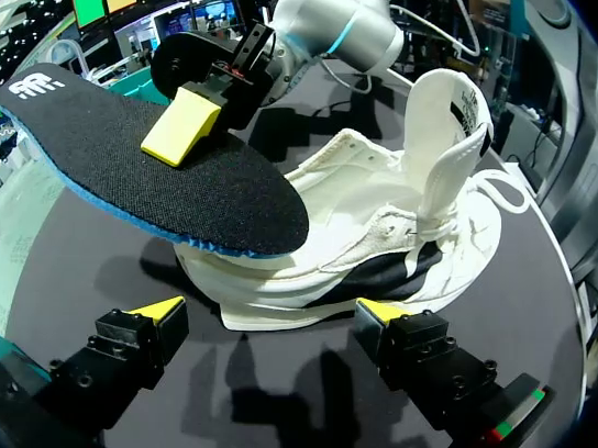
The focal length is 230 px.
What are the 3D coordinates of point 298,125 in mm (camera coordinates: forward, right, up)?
(382, 1, 171)

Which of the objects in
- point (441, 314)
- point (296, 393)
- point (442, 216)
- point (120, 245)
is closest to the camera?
point (442, 216)

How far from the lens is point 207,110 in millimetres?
100

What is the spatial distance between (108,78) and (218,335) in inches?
257.30

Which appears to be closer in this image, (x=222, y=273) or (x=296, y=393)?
(x=222, y=273)

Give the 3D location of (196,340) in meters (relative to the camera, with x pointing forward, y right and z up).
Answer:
(0.171, -0.088, -0.103)

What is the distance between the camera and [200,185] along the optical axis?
0.097 metres

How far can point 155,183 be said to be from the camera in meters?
0.082

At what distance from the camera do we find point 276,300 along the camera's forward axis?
132 mm

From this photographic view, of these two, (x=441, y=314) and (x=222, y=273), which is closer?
(x=222, y=273)

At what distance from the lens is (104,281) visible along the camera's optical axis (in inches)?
8.04

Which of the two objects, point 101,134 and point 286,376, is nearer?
point 101,134

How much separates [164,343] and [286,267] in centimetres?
7.2

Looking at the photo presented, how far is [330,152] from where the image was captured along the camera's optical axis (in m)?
0.139

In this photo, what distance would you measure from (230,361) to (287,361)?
0.154 feet

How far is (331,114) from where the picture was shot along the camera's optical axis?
16.04 inches

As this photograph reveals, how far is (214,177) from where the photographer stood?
0.104m

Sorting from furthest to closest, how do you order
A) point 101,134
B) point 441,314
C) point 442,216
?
point 441,314 → point 442,216 → point 101,134

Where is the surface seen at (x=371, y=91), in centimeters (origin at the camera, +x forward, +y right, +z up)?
(49.7, 18.7, 32.9)

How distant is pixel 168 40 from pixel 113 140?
129 mm

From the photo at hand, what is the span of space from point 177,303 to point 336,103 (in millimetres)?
477

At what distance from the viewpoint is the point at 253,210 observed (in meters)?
0.107

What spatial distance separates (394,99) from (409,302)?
490mm
